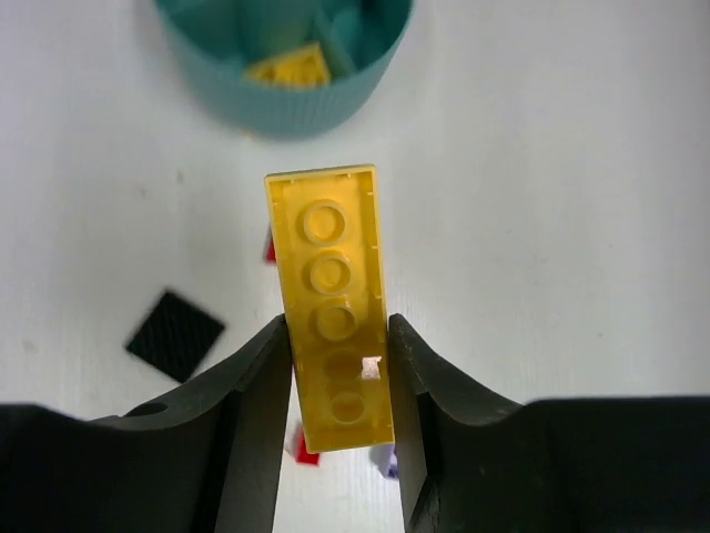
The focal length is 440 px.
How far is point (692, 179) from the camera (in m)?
0.415
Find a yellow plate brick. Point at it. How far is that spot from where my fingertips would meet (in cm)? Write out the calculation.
Where the fingertips would meet: pixel (341, 326), depth ≈ 14.9 cm
Yellow plate brick: pixel (330, 289), depth ≈ 13.2 cm
Forward = object depth - fingertip depth = 13.2 - 14.9 = -1.7 cm
Right of the fingertips ≈ -0.3 cm
Down from the fingertips ≈ -1.3 cm
Total distance = sqrt(forward^2 + right^2 + down^2) = sqrt((-1.7)^2 + (-0.3)^2 + (-1.3)^2) = 2.2 cm
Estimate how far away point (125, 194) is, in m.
0.306
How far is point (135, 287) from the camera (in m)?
0.299
